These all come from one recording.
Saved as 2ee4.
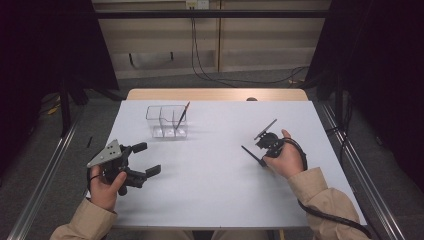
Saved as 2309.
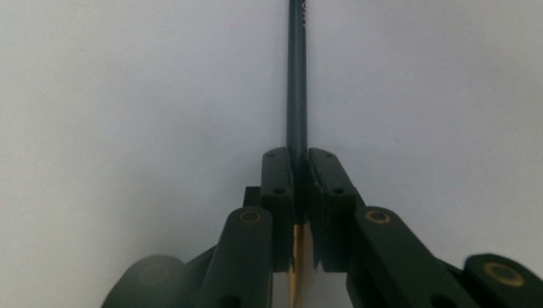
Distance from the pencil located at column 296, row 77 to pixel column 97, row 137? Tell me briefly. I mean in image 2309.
It comes to 81 mm.
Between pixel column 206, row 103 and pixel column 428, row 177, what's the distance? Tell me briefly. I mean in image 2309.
Around 91 mm, point to point.
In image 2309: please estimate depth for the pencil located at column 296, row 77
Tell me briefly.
It's about 107 mm away.
